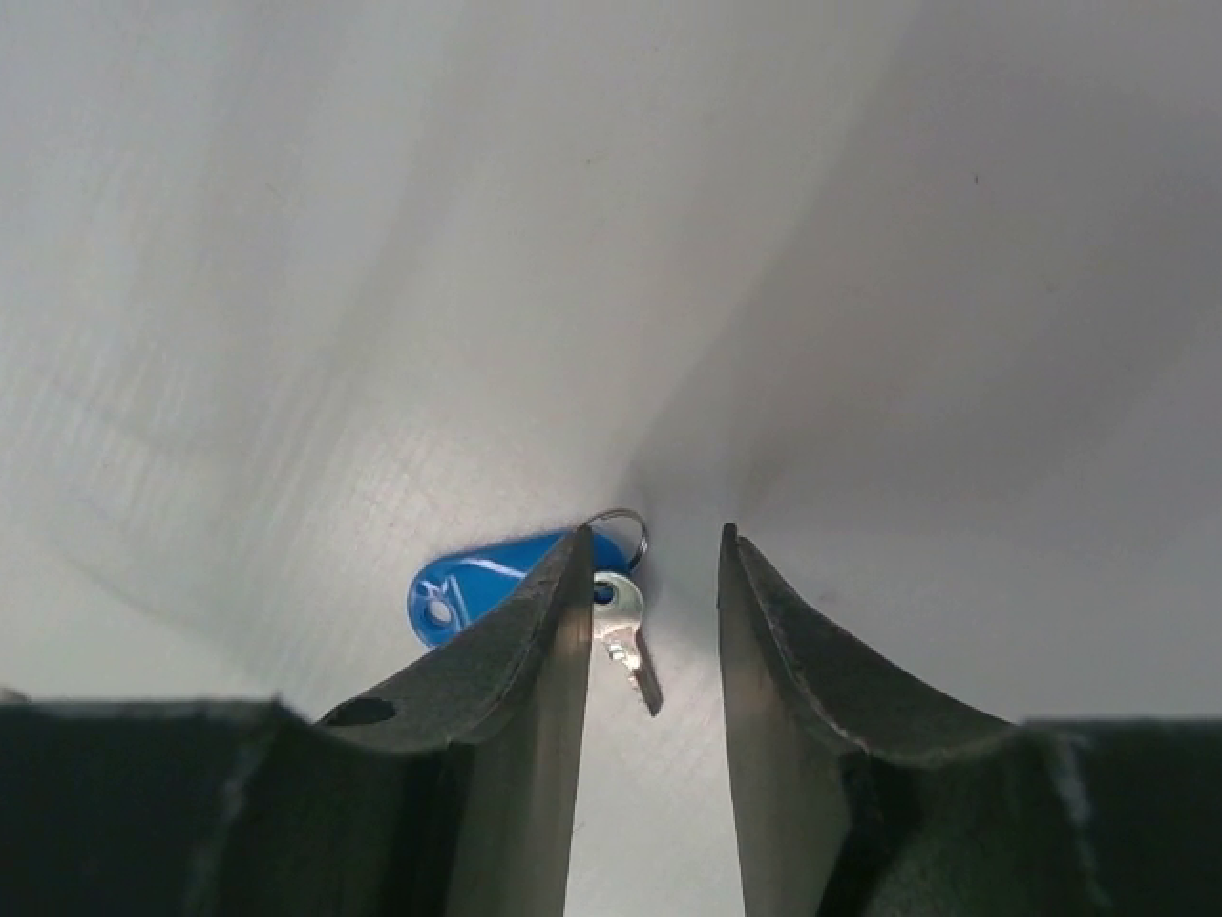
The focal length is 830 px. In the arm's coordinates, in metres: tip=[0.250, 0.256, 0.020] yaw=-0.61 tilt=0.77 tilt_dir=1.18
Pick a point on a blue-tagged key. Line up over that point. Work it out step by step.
Blue-tagged key: at (466, 581)
Where the gripper would land: (666, 535)
Error right in the picture: about -0.041 m
Error up in the picture: about -0.011 m
Picture right, in the arm's axes = (cos(yaw), sin(yaw)) = (cos(-0.61), sin(-0.61)) = (0.820, -0.573)
Picture up, in the arm's axes = (-sin(yaw), cos(yaw)) = (0.573, 0.820)
Move = error right * picture right + error up * picture up = -0.041 * (0.820, -0.573) + (-0.011) * (0.573, 0.820) = (-0.040, 0.014) m
New position = tip + move = (0.250, 0.256) + (-0.040, 0.014) = (0.210, 0.270) m
Distance to move = sqrt((-0.040)^2 + 0.014^2) = 0.042 m
Already lined up (within 0.02 m)? 0.042 >= 0.02, so no
